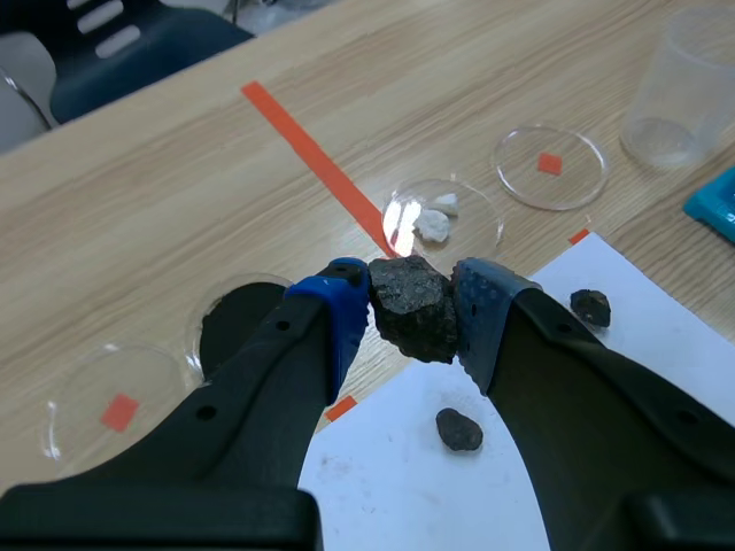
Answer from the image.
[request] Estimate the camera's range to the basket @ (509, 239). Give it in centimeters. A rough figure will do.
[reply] no basket in this image
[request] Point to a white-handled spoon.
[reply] white-handled spoon not found
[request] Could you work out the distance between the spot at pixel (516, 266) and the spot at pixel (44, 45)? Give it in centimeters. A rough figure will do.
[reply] 103 cm
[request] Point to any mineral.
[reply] (410, 296)
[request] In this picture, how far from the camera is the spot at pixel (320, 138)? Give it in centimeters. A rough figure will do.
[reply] 41 cm
